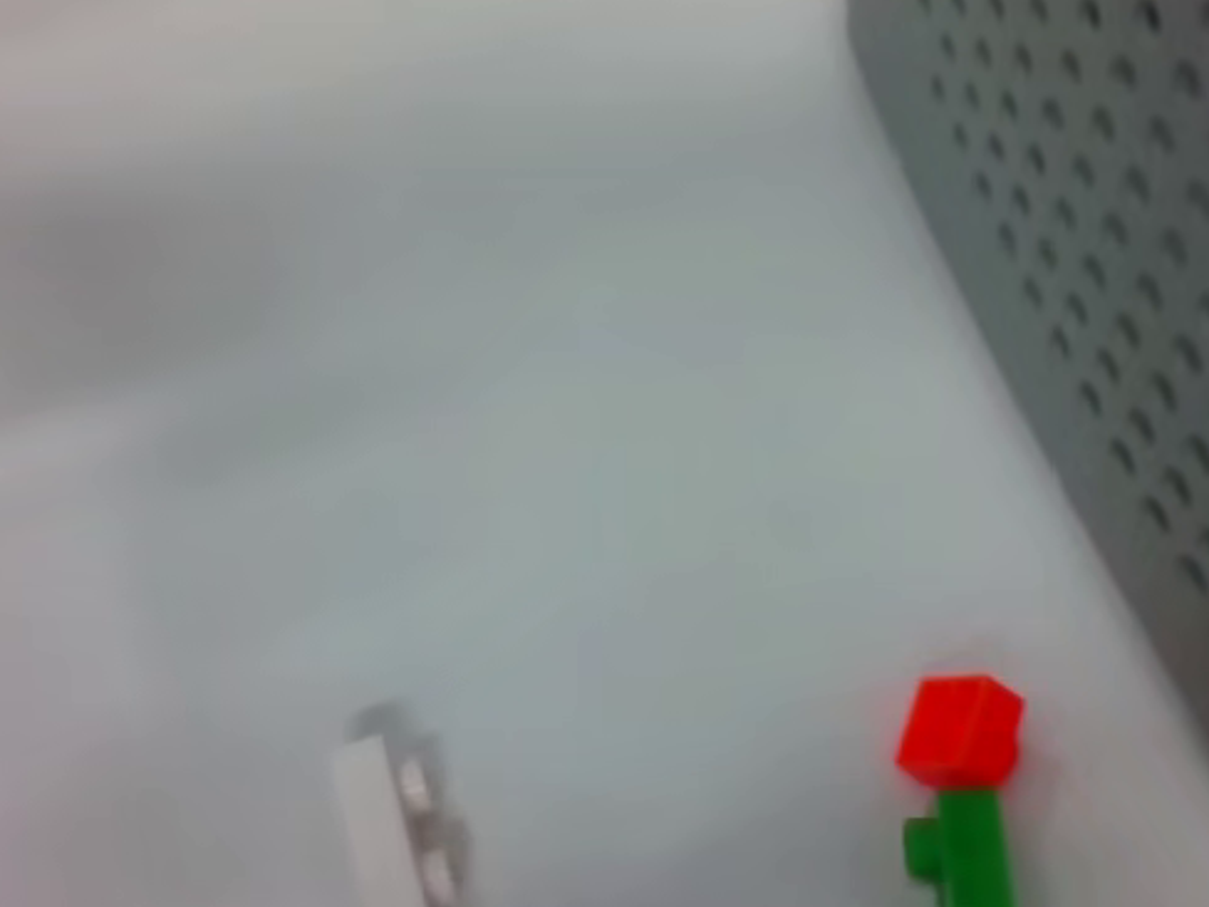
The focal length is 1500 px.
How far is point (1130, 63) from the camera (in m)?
0.18
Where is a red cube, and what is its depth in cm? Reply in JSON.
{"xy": [960, 739], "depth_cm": 23.7}
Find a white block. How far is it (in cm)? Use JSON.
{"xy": [382, 846], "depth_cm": 23.9}
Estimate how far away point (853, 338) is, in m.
0.28
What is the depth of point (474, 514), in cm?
27.1
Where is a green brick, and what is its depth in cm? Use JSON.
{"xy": [955, 846], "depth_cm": 23.2}
